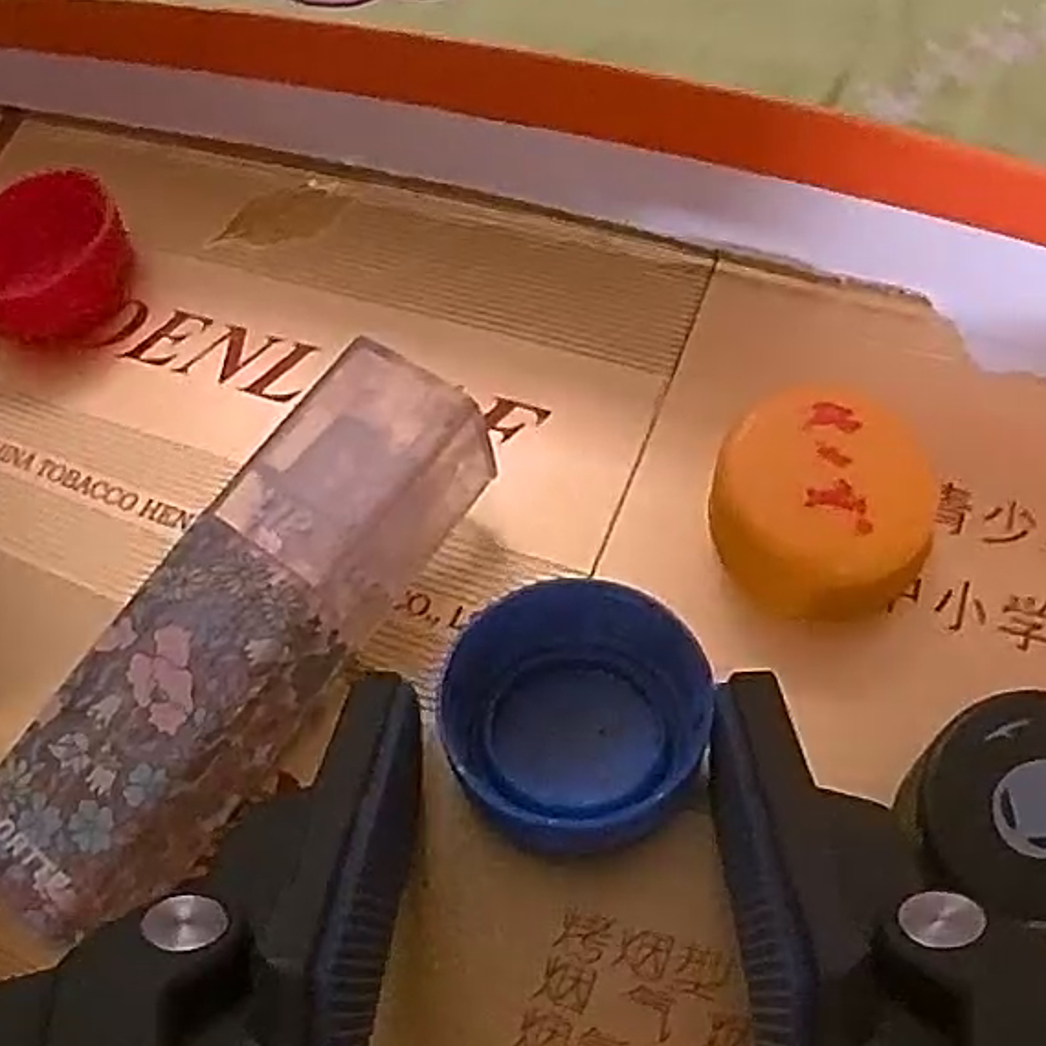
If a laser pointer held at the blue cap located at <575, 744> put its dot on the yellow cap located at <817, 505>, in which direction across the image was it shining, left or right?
right
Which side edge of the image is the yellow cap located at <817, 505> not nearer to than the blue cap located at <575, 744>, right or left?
left
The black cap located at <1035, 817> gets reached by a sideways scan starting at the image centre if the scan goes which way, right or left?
right
